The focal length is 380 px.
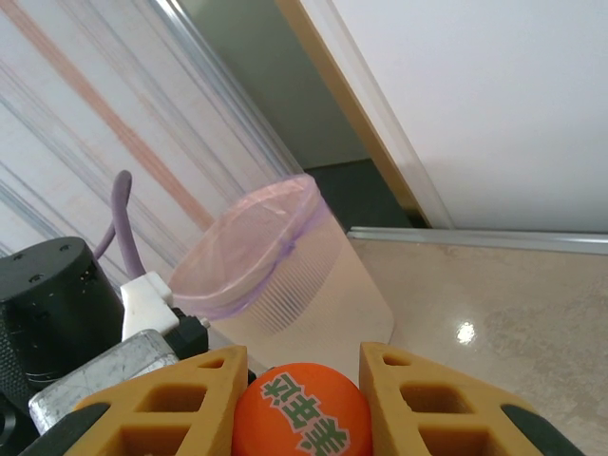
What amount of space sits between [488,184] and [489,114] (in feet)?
0.51

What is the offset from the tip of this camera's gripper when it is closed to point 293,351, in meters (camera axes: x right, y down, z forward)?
(-0.013, 0.141, 0.427)

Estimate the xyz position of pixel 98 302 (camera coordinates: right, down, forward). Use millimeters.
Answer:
(-106, 40, 194)

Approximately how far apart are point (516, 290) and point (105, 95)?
31.84 inches

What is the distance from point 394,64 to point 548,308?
0.45 metres

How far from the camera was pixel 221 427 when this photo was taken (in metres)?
0.06

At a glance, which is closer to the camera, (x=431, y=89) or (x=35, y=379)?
(x=35, y=379)

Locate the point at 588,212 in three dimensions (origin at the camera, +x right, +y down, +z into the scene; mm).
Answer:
(470, -22, 608)

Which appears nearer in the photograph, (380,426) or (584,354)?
(380,426)

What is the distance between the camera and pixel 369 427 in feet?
0.25

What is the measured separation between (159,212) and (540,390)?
717mm

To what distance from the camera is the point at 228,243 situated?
27.06 inches

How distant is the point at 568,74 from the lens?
48.5 cm

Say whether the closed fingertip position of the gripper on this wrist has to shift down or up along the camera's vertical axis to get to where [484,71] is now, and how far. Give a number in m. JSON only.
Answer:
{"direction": "up", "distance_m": 0.263}

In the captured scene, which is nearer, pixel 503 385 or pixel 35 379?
pixel 35 379

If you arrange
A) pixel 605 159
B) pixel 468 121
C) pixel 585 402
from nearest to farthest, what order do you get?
1. pixel 585 402
2. pixel 605 159
3. pixel 468 121

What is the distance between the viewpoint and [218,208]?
2.824ft

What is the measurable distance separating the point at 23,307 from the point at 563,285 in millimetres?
622

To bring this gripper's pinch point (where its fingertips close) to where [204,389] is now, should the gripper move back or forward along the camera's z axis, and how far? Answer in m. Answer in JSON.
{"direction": "back", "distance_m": 0.024}

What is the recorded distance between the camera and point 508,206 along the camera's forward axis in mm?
709

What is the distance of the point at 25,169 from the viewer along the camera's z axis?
0.66 metres

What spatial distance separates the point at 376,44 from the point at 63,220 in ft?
2.13

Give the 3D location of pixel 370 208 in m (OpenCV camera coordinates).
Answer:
(0.466, -0.117, 2.559)

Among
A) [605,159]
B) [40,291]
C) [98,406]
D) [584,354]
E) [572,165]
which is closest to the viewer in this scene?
[98,406]

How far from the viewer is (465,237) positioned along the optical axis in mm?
721

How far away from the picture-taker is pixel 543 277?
1.834 ft

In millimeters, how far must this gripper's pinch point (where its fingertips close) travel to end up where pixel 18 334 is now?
156
